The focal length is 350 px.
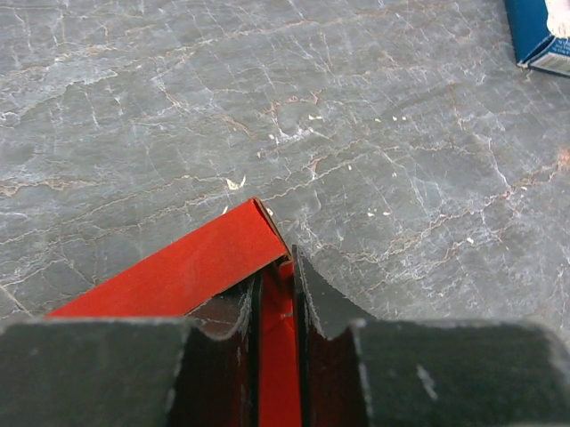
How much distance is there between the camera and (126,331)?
0.034 meters

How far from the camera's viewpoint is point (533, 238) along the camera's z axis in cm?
22.6

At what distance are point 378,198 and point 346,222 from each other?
2.8 centimetres

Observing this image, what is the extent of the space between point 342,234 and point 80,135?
162 millimetres

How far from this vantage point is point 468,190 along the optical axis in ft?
0.758

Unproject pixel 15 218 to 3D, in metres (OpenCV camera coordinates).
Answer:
(-0.138, 0.002, 0.177)

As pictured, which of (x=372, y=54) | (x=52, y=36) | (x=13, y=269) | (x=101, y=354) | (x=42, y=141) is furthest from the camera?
(x=372, y=54)

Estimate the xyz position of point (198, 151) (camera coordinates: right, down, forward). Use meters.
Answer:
(-0.051, -0.037, 0.208)

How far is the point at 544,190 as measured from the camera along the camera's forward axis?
24.2 centimetres

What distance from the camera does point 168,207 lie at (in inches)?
7.58

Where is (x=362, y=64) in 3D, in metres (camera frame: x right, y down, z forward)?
(0.058, -0.110, 0.255)

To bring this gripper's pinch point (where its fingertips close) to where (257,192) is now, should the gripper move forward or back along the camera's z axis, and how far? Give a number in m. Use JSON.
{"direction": "forward", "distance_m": 0.056}

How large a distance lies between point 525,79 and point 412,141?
13.1 cm

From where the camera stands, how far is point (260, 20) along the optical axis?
25.4 centimetres

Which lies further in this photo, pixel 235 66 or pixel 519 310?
pixel 235 66

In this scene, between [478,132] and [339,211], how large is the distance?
130 mm

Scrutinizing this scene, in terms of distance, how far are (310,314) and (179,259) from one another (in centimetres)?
4.1

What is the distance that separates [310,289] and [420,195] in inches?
6.03

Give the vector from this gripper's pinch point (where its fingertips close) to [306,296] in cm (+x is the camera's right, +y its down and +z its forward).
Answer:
(0.9, 0.4, -5.6)

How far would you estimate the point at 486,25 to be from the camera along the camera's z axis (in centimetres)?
29.6

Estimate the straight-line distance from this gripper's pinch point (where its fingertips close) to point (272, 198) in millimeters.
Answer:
62

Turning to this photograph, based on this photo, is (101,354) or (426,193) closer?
(101,354)

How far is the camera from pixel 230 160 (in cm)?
20.9

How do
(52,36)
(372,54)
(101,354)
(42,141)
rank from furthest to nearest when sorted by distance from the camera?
1. (372,54)
2. (52,36)
3. (42,141)
4. (101,354)

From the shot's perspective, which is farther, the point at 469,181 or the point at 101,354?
the point at 469,181

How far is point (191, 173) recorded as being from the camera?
20.2cm

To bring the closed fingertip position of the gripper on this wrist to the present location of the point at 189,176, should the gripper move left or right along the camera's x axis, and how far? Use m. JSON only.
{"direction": "left", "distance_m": 0.052}
